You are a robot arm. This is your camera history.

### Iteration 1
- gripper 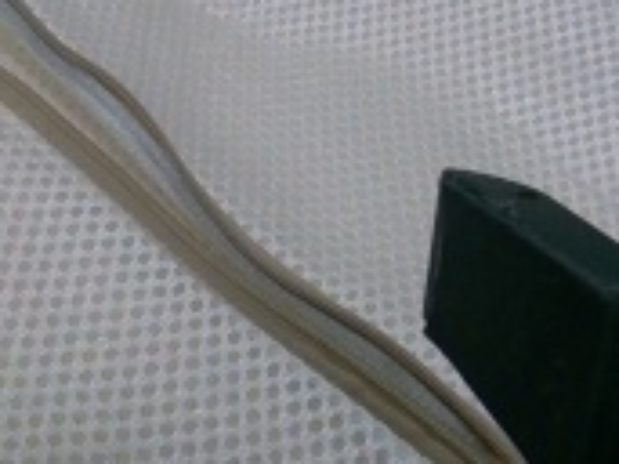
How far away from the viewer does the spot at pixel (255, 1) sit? 8.9 inches
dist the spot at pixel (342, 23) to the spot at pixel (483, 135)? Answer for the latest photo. 2.0 inches

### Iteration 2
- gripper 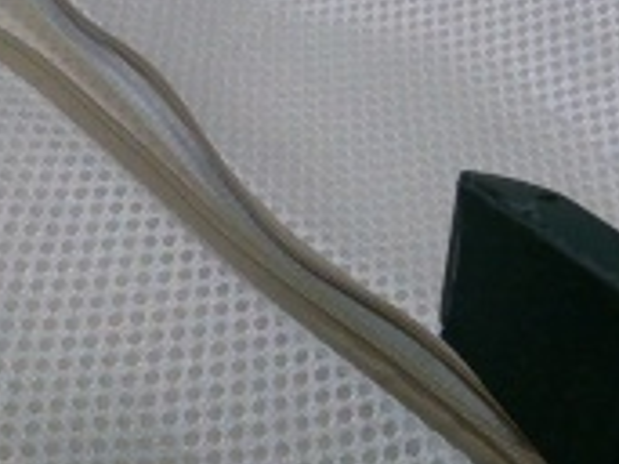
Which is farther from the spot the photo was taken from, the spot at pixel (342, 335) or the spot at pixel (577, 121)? the spot at pixel (577, 121)
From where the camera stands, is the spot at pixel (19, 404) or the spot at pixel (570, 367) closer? the spot at pixel (570, 367)
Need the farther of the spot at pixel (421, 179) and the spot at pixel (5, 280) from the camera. the spot at pixel (421, 179)

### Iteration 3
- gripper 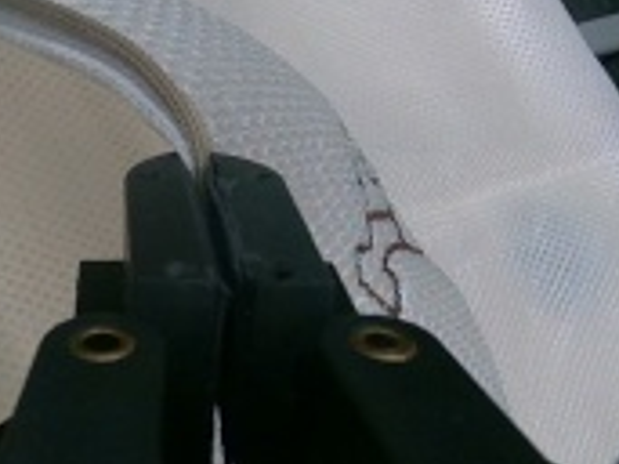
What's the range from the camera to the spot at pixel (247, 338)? 3.1 inches

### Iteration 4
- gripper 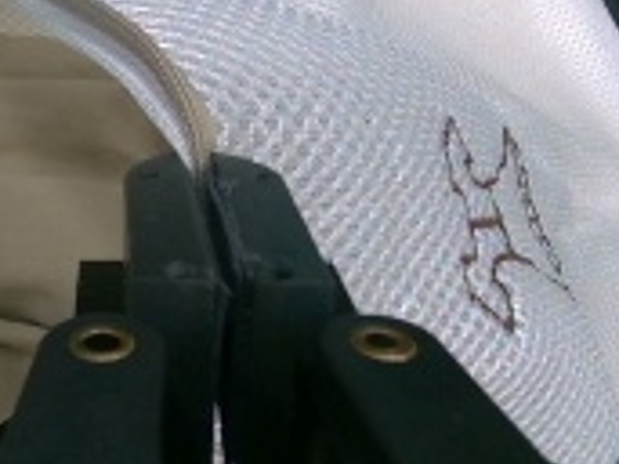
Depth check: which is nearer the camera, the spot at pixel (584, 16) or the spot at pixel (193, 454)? the spot at pixel (193, 454)
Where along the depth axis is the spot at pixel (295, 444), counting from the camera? 3.3 inches
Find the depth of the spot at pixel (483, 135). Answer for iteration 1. 8.6 inches
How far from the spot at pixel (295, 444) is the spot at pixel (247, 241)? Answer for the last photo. 0.8 inches
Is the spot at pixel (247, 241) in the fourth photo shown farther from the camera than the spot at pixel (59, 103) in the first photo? nope
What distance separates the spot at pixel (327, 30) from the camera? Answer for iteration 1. 8.9 inches
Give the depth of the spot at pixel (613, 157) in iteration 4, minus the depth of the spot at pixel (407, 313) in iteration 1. 9.0 inches
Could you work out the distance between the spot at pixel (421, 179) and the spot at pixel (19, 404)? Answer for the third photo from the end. 4.2 inches
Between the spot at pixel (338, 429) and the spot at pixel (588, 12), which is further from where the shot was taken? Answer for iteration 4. the spot at pixel (588, 12)
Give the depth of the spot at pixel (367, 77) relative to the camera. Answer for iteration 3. 13.4 inches
